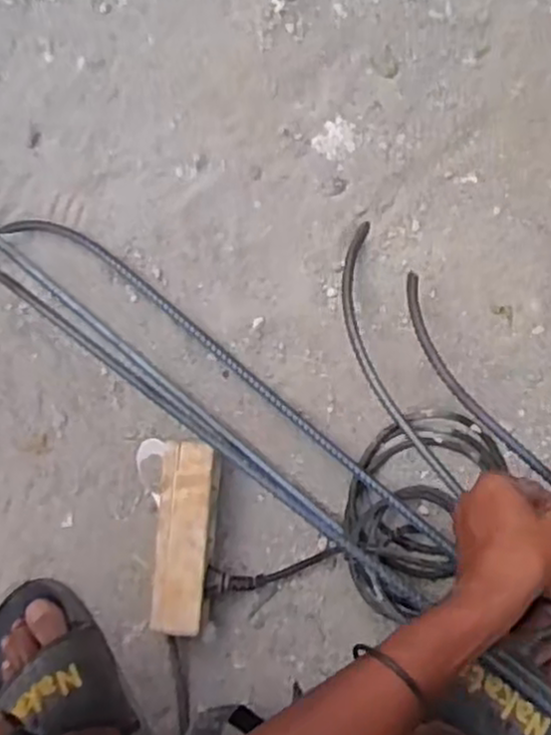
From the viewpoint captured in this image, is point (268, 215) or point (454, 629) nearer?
point (454, 629)

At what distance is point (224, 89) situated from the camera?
64.5cm

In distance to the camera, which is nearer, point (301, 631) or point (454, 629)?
point (454, 629)

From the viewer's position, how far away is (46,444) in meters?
0.700

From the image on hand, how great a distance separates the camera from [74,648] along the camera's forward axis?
64.1 centimetres

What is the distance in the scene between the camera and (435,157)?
62.5 cm

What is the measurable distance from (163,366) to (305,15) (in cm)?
31.9

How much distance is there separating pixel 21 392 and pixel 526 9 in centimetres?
54.5

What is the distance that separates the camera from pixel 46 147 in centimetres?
69.8

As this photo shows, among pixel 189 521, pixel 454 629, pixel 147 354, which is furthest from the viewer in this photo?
pixel 147 354

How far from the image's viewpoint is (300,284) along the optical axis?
0.650m

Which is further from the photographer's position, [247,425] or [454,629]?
[247,425]

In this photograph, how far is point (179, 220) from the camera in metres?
0.668

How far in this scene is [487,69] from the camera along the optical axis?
608mm

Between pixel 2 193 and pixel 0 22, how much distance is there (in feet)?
0.501

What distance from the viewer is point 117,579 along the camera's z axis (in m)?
0.682

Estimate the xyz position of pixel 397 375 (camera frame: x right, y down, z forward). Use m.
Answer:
(0.102, 0.007, 0.622)

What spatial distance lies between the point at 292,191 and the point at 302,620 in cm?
37.2

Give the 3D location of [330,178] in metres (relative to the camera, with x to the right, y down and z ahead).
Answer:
(0.047, -0.160, 0.639)

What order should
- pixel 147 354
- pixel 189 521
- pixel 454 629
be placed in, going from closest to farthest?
pixel 454 629
pixel 189 521
pixel 147 354

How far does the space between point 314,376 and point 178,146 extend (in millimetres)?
232

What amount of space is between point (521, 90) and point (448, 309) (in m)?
0.189

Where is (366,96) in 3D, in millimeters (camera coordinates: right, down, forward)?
(76, -226, 627)
